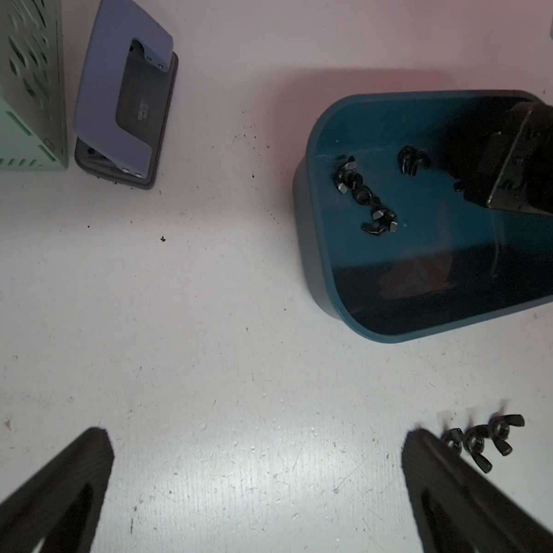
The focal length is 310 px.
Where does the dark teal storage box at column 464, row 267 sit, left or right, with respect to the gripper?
Right

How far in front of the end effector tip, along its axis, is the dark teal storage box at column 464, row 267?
Around 8.5 in

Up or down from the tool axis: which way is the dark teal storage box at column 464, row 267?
Down

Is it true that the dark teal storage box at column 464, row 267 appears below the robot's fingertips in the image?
No

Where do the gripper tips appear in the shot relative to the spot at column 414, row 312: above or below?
Below

